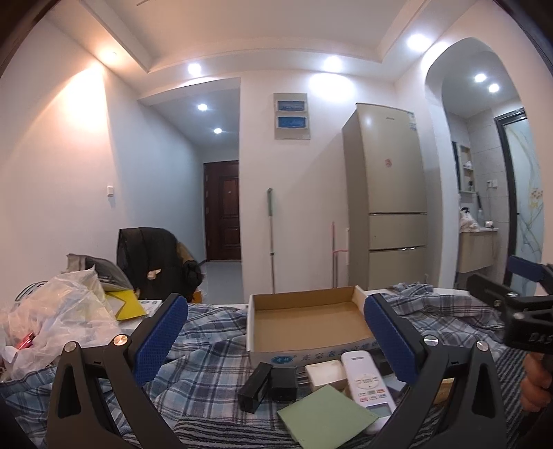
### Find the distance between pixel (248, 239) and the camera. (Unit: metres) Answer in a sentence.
The depth of pixel (248, 239) is 1.822 m.

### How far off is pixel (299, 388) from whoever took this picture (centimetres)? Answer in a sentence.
Seen from the camera, pixel (299, 388) lies at a depth of 22.1 cm.

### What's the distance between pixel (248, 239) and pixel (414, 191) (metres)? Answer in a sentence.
The 3D distance between pixel (248, 239) and pixel (414, 191) comes to 1.400 m.

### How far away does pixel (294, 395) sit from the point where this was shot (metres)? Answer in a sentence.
Relative to the camera, pixel (294, 395) sits at a depth of 0.199 m.

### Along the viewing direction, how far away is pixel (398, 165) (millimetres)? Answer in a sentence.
The distance from the camera to pixel (398, 165) is 1284 mm.

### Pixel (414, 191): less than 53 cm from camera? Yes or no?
No

